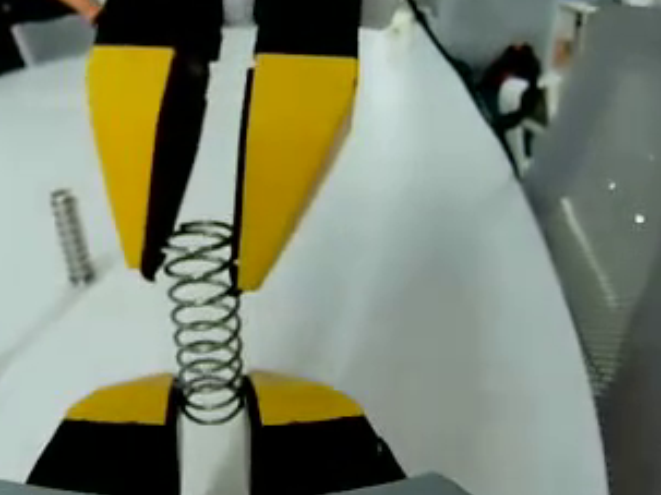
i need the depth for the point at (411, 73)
0.732m
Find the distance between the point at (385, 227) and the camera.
0.303m
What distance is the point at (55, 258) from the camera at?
0.260m
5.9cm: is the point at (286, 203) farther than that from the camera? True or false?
true
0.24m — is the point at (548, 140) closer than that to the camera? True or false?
false
